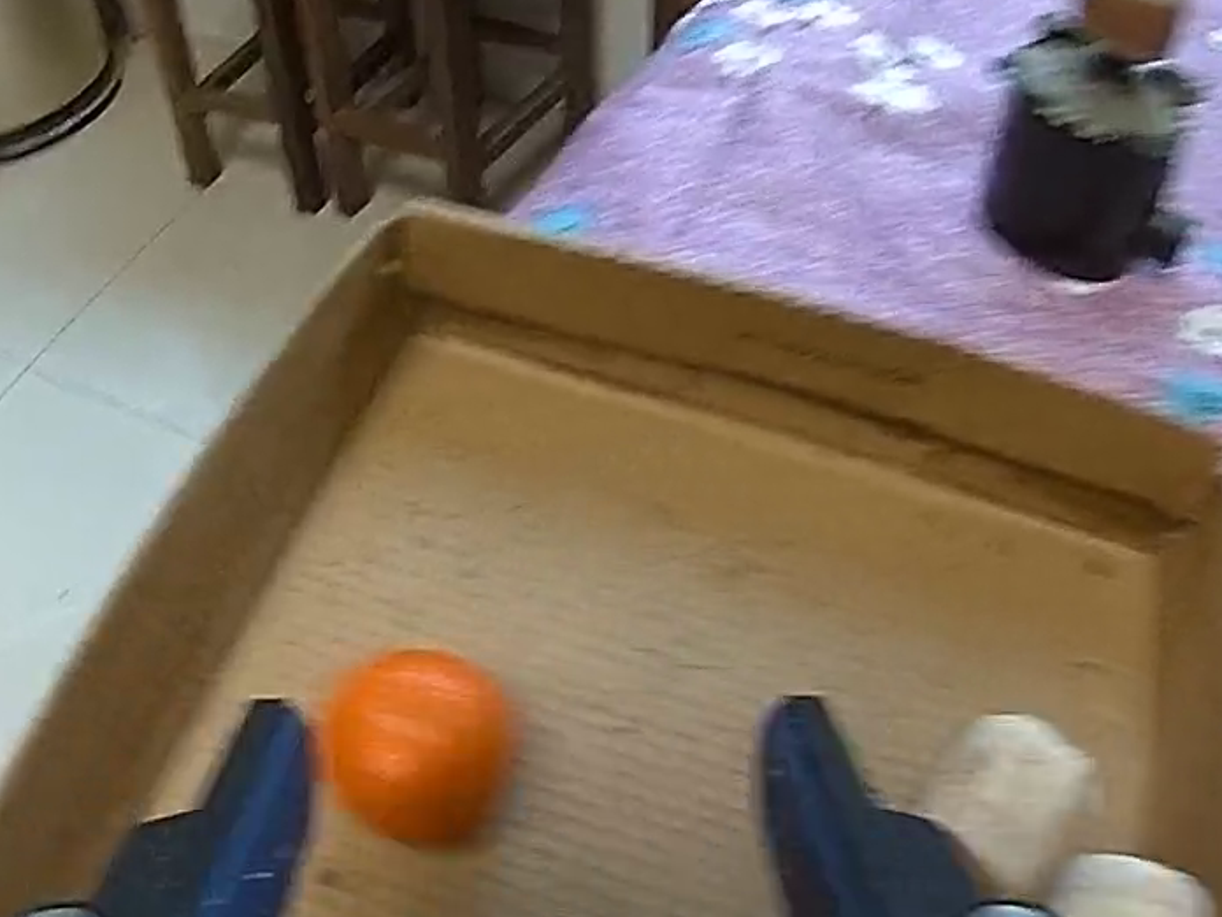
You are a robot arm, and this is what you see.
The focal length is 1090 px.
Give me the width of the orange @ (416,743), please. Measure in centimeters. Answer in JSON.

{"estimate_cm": 3.5}

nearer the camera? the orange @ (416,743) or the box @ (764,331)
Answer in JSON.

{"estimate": "orange"}

